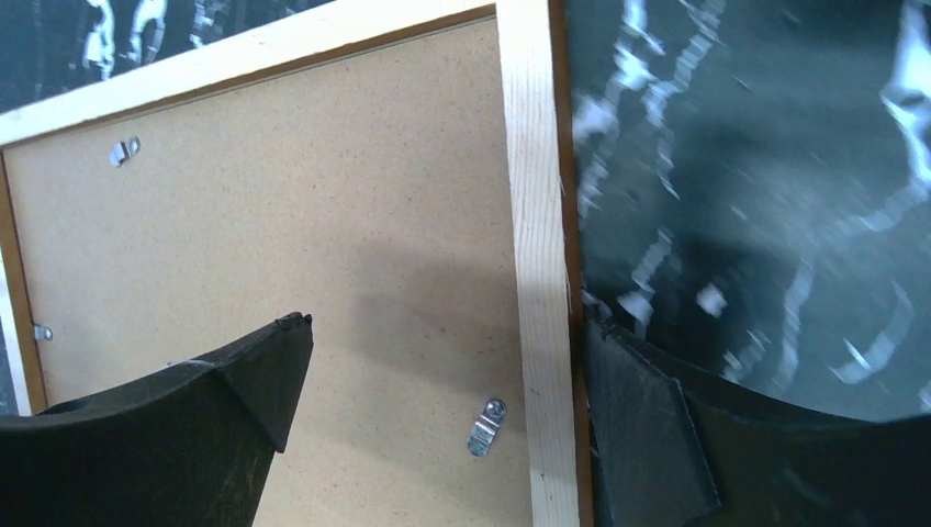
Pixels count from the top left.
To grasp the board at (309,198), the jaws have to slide left.
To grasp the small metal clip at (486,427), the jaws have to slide right.
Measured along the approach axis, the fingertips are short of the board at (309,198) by 6 centimeters.
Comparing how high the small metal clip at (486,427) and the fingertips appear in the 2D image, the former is lower.
